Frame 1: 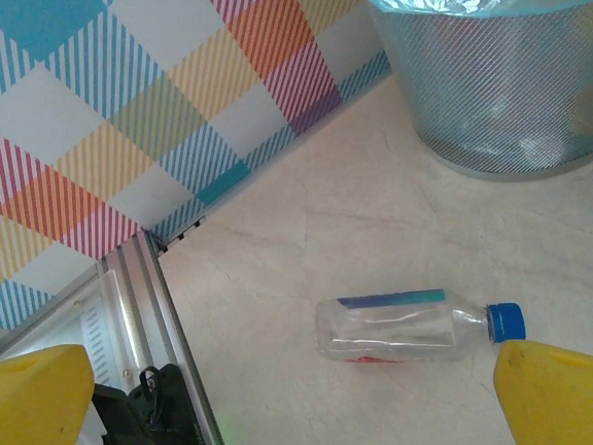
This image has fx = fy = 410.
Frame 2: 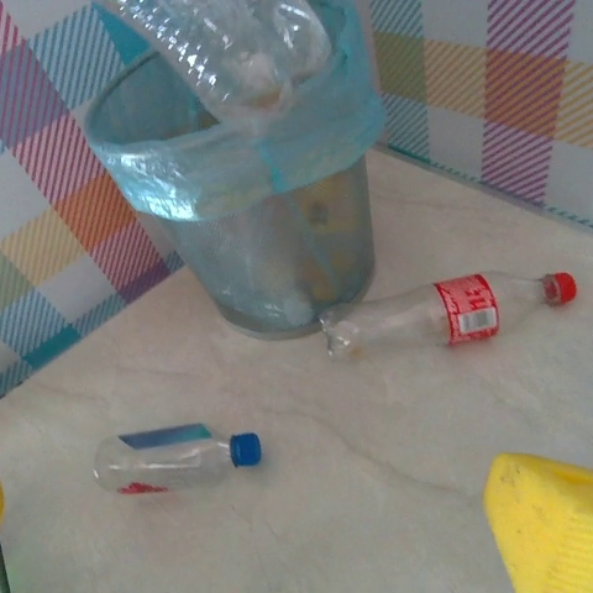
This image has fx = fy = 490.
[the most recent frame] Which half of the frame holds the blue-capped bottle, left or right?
left
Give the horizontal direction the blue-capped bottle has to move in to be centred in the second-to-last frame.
left
